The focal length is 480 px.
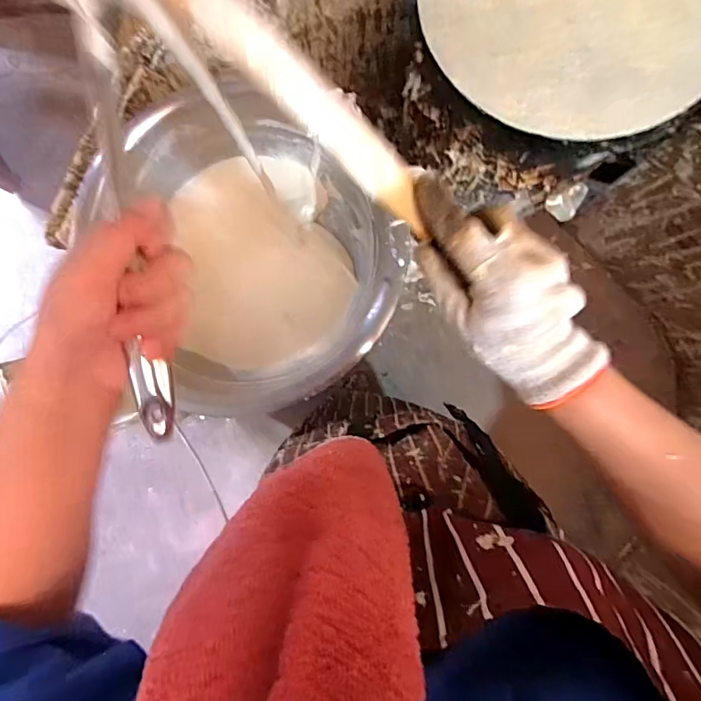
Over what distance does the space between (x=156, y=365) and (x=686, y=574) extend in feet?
1.13

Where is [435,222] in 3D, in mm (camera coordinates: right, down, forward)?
(53, -85, 311)

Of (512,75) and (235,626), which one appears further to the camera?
(512,75)

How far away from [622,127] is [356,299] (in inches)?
17.06

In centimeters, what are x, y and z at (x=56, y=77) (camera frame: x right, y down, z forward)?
(-104.6, -96.8, 150.8)

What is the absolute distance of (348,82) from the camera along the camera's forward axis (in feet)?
3.88

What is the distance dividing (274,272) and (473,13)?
0.47 meters

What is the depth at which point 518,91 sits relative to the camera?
0.58 m

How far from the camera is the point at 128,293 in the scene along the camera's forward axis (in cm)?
23.9

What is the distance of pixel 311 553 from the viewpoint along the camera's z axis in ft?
0.79

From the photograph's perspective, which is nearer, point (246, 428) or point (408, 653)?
point (408, 653)

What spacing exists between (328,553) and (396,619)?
0.04 metres

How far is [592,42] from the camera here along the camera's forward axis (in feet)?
1.95

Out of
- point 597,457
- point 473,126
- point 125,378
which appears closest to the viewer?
point 125,378

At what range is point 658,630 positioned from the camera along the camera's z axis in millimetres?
267

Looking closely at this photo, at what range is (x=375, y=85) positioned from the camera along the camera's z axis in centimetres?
124.8

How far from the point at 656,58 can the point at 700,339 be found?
925 millimetres

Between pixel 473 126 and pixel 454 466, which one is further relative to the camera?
pixel 473 126

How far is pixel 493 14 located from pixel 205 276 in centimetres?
57.0

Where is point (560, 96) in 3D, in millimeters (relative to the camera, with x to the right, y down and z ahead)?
(254, -315, 589)

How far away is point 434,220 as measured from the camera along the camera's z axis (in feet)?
1.02

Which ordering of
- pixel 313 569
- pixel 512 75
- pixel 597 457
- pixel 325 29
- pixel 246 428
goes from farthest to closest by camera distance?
1. pixel 246 428
2. pixel 325 29
3. pixel 512 75
4. pixel 597 457
5. pixel 313 569

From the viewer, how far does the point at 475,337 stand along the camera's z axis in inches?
13.03
